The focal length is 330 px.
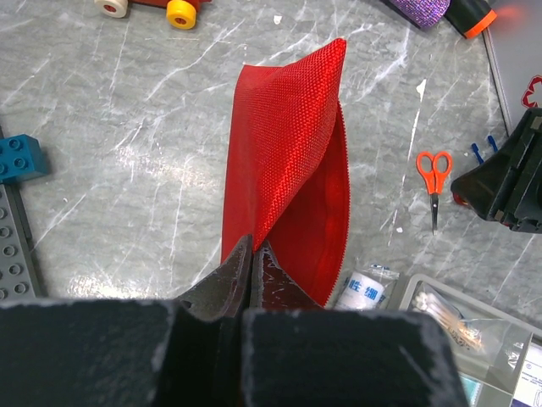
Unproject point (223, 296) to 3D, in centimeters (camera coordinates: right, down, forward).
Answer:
(-1.1, 2.2, 8.2)

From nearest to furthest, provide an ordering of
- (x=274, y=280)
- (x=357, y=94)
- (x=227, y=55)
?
(x=274, y=280) → (x=227, y=55) → (x=357, y=94)

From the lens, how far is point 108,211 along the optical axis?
306 mm

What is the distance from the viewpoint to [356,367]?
0.03 metres

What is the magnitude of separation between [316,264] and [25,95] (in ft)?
1.00

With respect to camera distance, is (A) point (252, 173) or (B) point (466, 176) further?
(B) point (466, 176)

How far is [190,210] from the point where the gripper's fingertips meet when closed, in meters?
0.18

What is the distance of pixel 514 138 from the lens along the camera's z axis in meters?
0.28

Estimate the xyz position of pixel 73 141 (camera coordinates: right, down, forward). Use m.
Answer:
(-0.182, -0.060, 0.304)

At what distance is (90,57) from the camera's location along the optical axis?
312 millimetres

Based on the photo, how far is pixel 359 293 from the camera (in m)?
0.31

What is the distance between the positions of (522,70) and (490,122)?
2.31 inches

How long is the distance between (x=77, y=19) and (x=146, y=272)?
249 millimetres

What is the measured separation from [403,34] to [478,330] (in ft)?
1.08

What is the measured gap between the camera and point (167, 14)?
31.0 centimetres

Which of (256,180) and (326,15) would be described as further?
(326,15)

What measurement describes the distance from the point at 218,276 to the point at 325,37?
1.105ft

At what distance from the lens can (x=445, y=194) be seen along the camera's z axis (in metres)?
0.37

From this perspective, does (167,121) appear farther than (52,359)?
Yes

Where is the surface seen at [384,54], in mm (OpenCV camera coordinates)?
(128, -168, 366)

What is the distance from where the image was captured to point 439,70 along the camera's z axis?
1.238 feet

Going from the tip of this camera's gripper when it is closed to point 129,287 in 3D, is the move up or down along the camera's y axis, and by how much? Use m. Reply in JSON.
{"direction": "down", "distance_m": 0.058}

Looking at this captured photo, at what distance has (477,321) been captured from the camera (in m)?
0.34

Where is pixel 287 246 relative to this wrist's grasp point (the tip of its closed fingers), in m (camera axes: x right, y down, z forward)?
(0.016, 0.005, 0.038)

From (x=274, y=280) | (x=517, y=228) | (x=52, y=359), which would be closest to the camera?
(x=52, y=359)

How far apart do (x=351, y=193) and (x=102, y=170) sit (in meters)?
0.25

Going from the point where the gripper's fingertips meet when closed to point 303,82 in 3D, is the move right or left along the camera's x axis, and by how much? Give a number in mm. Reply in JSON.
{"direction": "right", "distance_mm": 18}
